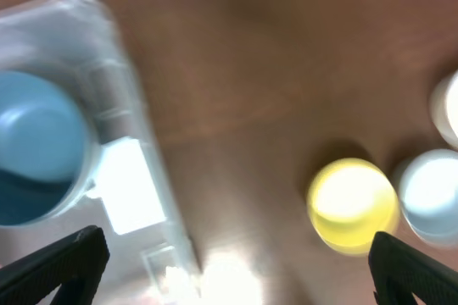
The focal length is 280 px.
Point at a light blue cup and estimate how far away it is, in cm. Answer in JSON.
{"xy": [26, 127], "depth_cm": 35.4}
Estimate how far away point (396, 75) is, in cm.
40.7
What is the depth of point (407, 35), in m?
0.405
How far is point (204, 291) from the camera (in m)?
0.409
